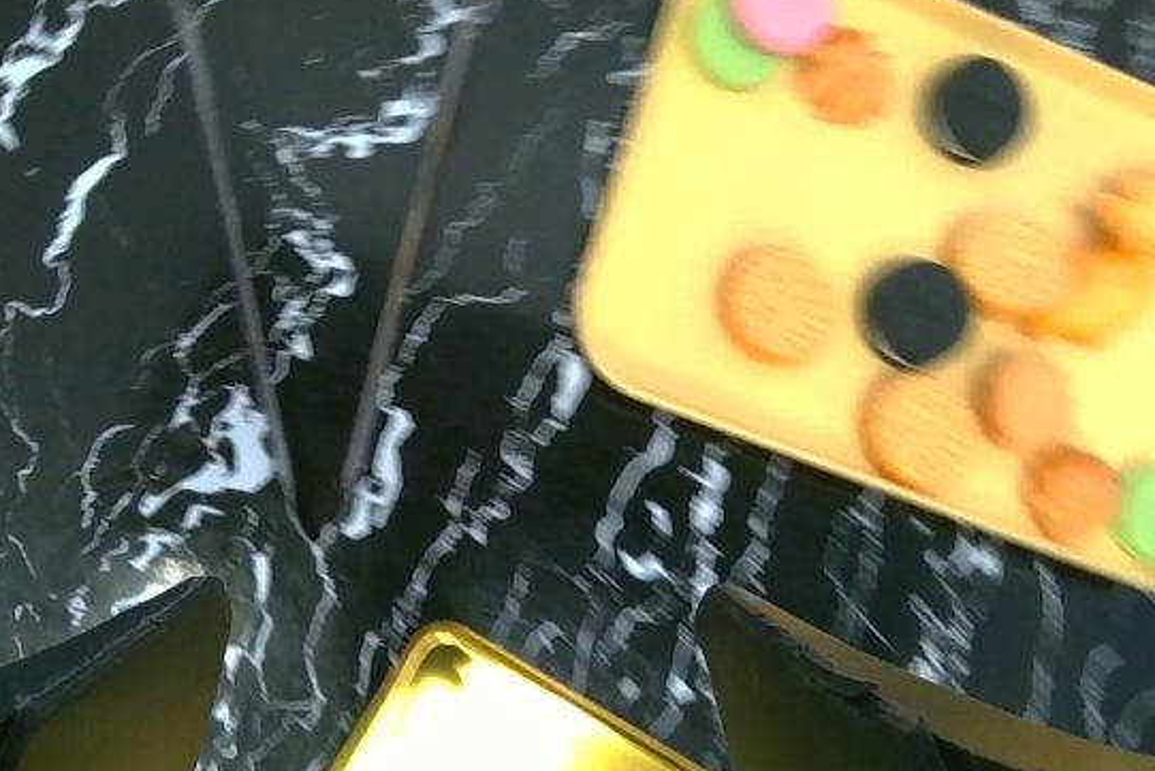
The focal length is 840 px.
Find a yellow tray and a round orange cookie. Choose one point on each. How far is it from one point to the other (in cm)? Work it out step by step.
Yellow tray: pixel (724, 171), depth ≈ 34.8 cm
Round orange cookie: pixel (1015, 263), depth ≈ 34.9 cm
Offset in the image plane ≈ 13.0 cm
Depth offset = 34.9 - 34.8 = 0.1 cm
Total distance = √(offset in the image plane² + depth offset²) = √(13.0² + 0.1²) = 13.0 cm
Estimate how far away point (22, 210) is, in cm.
30.5
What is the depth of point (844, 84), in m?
0.352
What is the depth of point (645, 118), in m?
0.345
